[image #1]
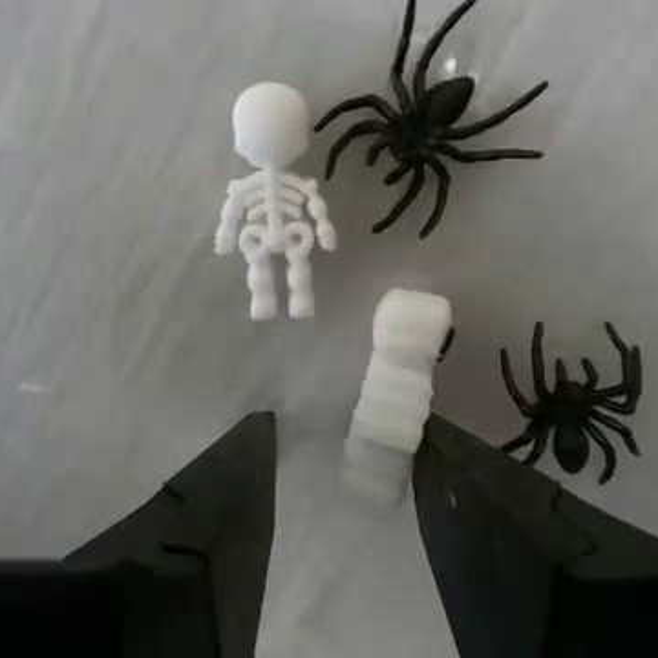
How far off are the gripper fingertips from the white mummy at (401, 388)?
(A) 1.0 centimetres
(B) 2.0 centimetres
B
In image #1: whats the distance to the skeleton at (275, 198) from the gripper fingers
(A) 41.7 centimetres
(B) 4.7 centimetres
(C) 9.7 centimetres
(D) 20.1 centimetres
B
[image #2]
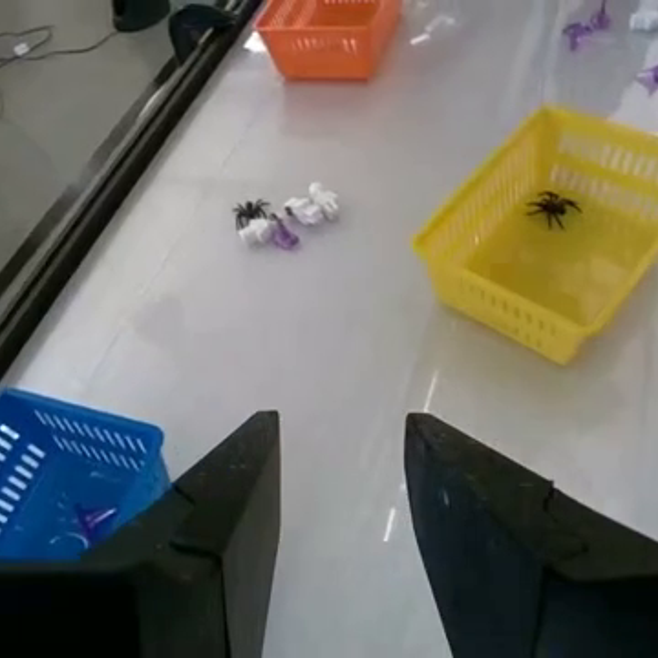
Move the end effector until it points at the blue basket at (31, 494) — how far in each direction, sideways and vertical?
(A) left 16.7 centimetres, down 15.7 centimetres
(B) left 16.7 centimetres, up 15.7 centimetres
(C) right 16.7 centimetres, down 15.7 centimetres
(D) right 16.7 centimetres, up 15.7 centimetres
A
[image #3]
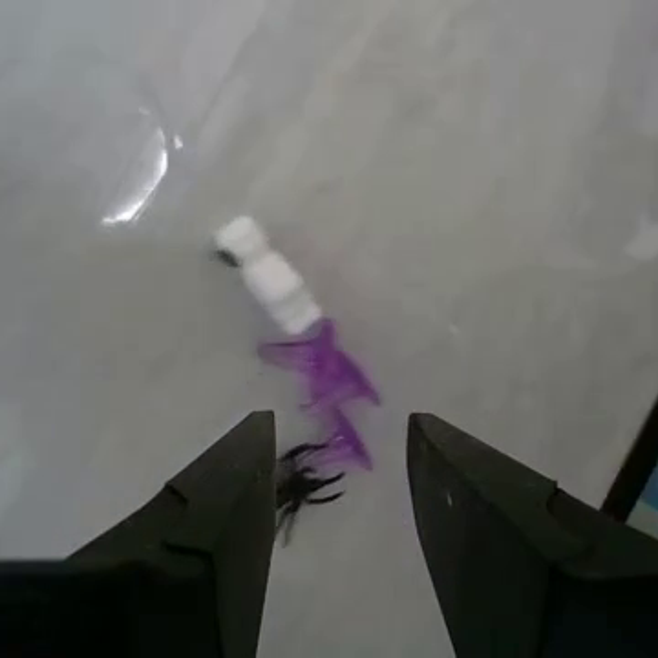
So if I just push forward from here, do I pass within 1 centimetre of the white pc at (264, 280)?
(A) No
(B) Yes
A
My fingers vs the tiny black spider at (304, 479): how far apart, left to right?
Left 0.6 centimetres
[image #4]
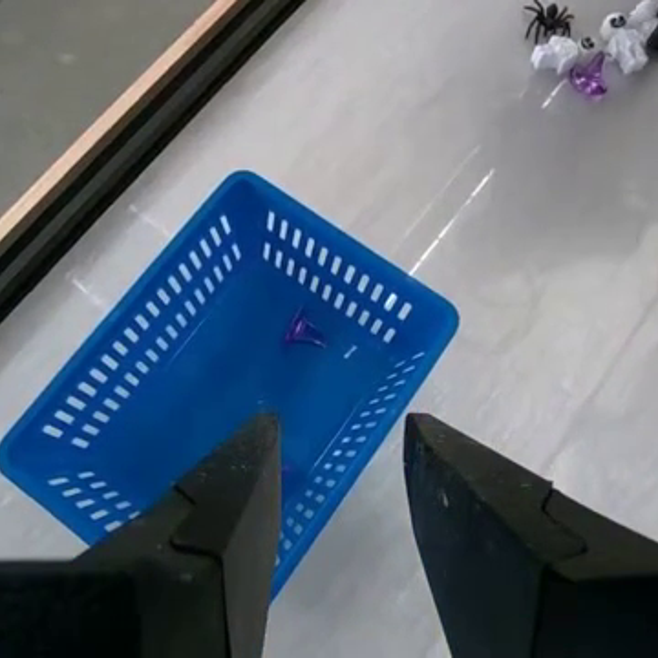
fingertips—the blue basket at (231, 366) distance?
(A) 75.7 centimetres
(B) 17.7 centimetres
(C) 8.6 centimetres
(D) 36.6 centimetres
B
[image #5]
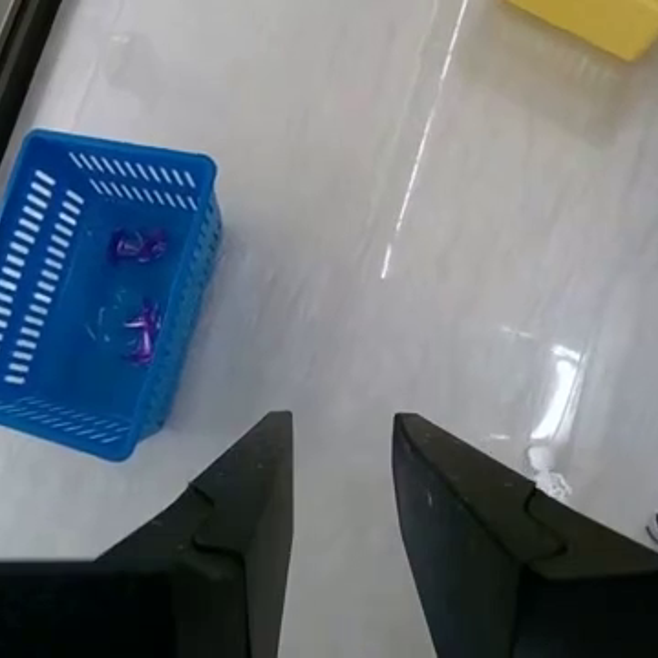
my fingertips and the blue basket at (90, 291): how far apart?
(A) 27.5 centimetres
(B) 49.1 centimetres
A
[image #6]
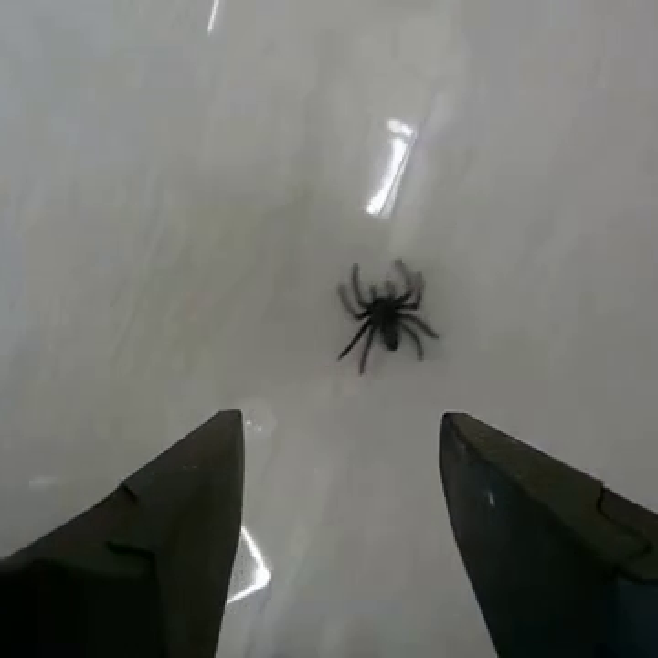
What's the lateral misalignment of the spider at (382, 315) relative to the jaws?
Right 1.7 centimetres
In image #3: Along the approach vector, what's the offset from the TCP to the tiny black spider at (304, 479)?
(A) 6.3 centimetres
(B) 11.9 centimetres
A
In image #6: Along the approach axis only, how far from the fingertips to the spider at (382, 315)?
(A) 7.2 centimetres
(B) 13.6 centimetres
A
